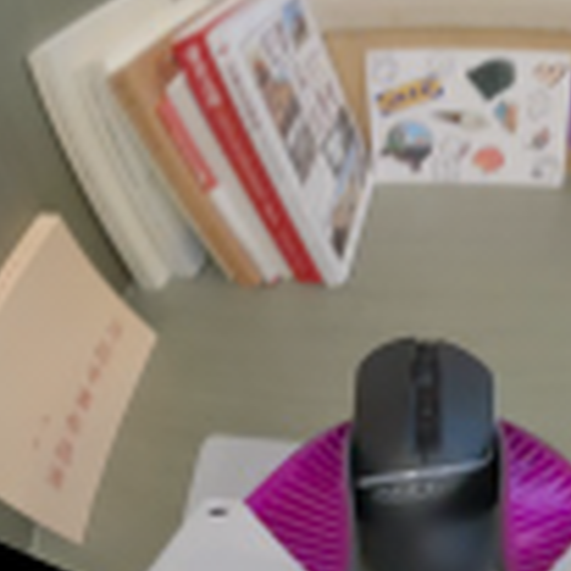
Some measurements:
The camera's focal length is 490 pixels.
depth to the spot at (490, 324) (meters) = 0.361
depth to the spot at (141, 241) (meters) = 0.445
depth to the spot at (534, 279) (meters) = 0.378
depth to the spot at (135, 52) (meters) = 0.325
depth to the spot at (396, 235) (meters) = 0.455
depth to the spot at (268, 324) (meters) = 0.419
